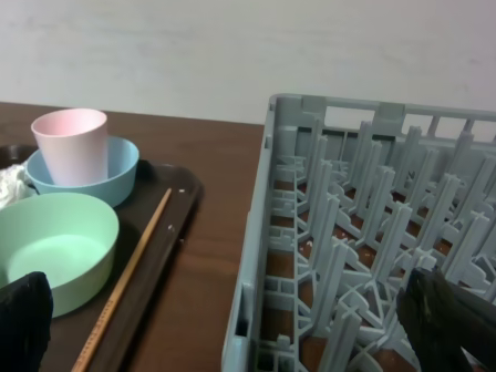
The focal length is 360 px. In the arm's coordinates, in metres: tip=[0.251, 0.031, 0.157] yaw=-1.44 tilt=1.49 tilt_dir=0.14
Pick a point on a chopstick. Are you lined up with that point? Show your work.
Chopstick: at (124, 278)
Going straight down, the gripper lands: below the picture
Offset right in the picture ≈ -0.081 m
Offset up in the picture ≈ 0.155 m
Picture right, in the arm's axes = (cos(yaw), sin(yaw)) = (cos(-1.44), sin(-1.44)) = (0.130, -0.991)
Picture up, in the arm's axes = (-sin(yaw), cos(yaw)) = (0.991, 0.130)
Move = offset right × picture right + offset up × picture up = -0.081 × (0.130, -0.991) + 0.155 × (0.991, 0.130) = (0.143, 0.100) m
Goal = tip + move = (0.251, 0.031) + (0.143, 0.100) = (0.394, 0.131) m
Length of the move = √(0.143² + 0.100²) = 0.174 m
Lined up (within 0.02 m)? 0.174 ≥ 0.02, so no
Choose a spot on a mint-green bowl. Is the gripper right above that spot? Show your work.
Mint-green bowl: at (35, 249)
Going straight down, the gripper lands: below the picture
Offset right in the picture ≈ -0.169 m
Offset up in the picture ≈ 0.184 m
Picture right, in the arm's axes = (cos(yaw), sin(yaw)) = (cos(-1.44), sin(-1.44)) = (0.130, -0.991)
Picture up, in the arm's axes = (-sin(yaw), cos(yaw)) = (0.991, 0.130)
Move = offset right × picture right + offset up × picture up = -0.169 × (0.130, -0.991) + 0.184 × (0.991, 0.130) = (0.160, 0.191) m
Goal = tip + move = (0.251, 0.031) + (0.160, 0.191) = (0.411, 0.222) m
Length of the move = √(0.160² + 0.191²) = 0.249 m
Lined up (within 0.02 m)? 0.249 ≥ 0.02, so no
